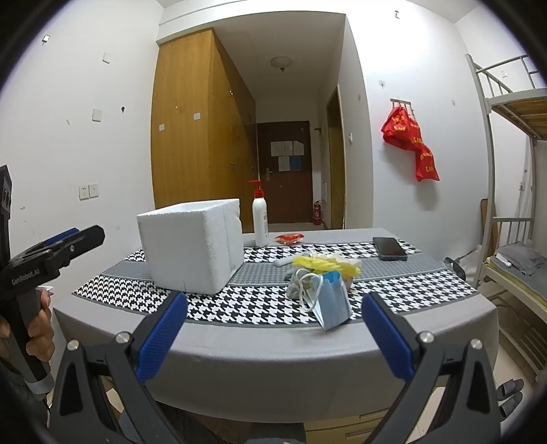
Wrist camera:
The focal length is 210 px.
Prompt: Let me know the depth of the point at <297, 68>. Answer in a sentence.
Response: The point at <297, 68> appears at a camera distance of 7.6 feet.

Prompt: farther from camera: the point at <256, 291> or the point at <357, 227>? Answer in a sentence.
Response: Out of the point at <256, 291> and the point at <357, 227>, the one further from the camera is the point at <357, 227>.

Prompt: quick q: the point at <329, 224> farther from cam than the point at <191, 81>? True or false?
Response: true

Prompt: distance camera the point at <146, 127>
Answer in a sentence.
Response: In this image, the depth of the point at <146, 127> is roughly 4.8 feet.

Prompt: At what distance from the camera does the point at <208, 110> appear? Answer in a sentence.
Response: Along the camera's viewing axis, the point at <208, 110> is 4.8 feet out.

